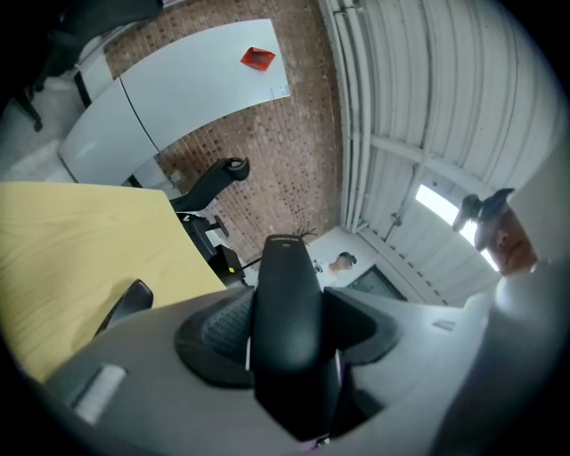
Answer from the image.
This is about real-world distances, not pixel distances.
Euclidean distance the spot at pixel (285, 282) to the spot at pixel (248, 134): 1.408 metres
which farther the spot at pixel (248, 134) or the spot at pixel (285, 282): the spot at pixel (248, 134)
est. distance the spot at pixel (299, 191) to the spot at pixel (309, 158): 0.479 metres
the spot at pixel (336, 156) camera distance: 1.727 metres
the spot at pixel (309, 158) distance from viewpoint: 1.571 metres
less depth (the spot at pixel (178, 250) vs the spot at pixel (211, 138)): the spot at pixel (178, 250)
